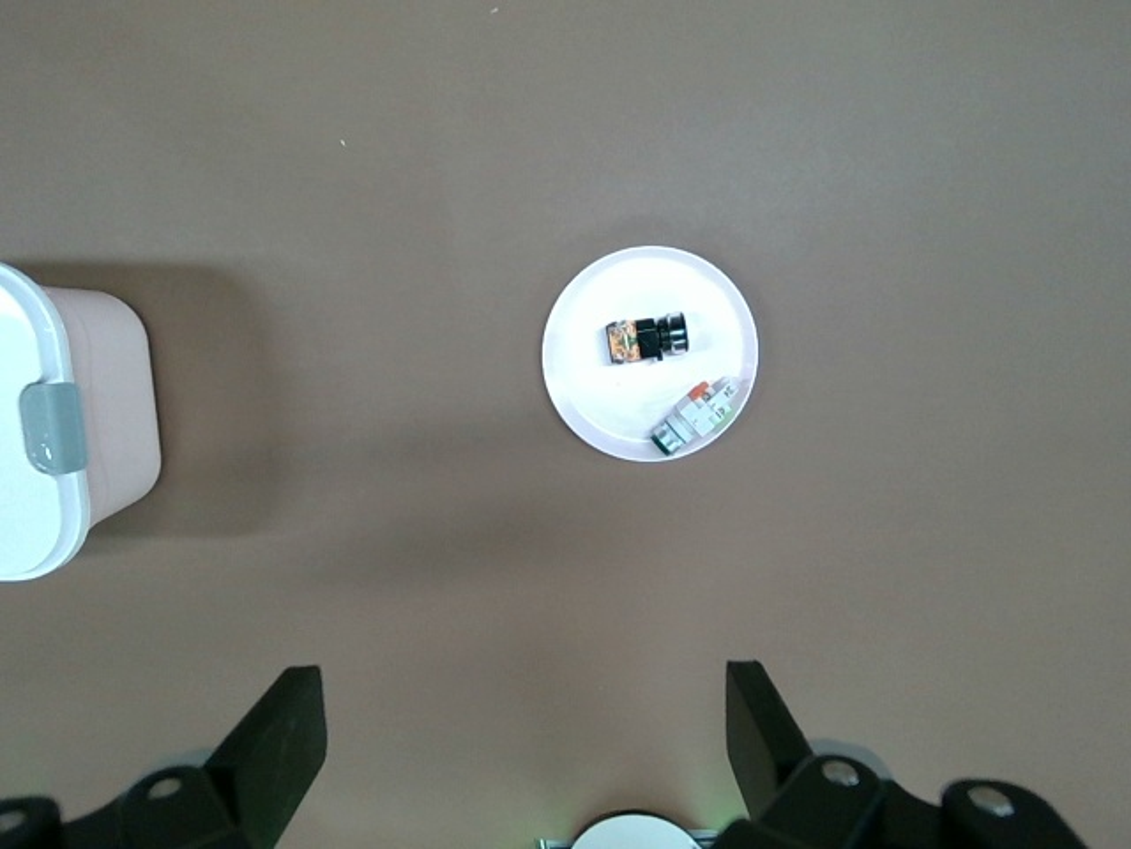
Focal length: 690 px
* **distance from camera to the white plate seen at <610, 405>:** 61 centimeters
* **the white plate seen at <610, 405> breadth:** 18 centimeters
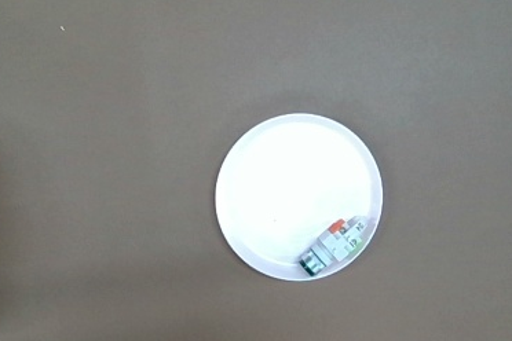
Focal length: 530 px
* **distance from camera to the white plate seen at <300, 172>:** 60 centimeters
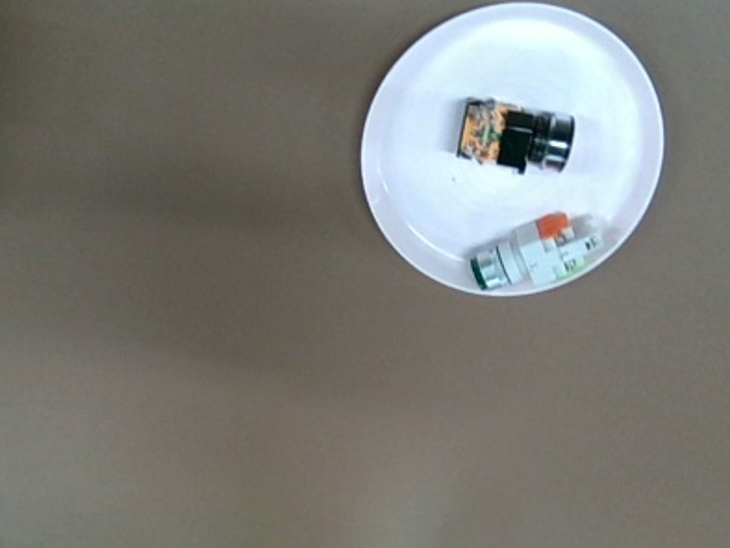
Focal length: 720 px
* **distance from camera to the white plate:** 43 centimeters
